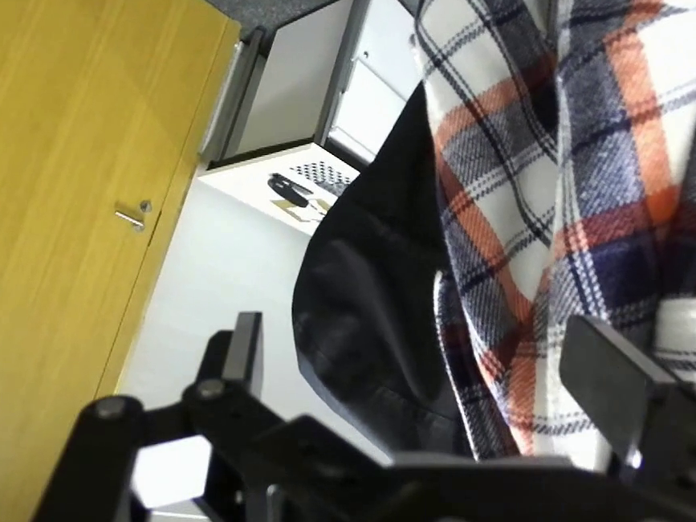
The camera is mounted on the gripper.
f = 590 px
Input: What is the distance between the camera and point <381, 329>?
Output: Approximately 428 millimetres
Input: What is the distance between the camera and point <305, 268>?
Output: Approximately 471 millimetres
Input: What is the distance between the camera and point <594, 444>?
Output: Approximately 234 millimetres
Input: What is the distance between the camera and point <350, 339>?
Output: Approximately 435 millimetres
Input: What is the distance between the camera and point <557, 234>?
Output: Approximately 250 millimetres
Input: What is the distance between the camera and point <657, 324>?
Output: Approximately 230 millimetres
Input: What is the distance between point <381, 329> and point <594, 444>, measured point to point?
Output: Approximately 207 millimetres
Input: Tell me the distance from the viewpoint to point <478, 128>.
Output: Approximately 312 millimetres
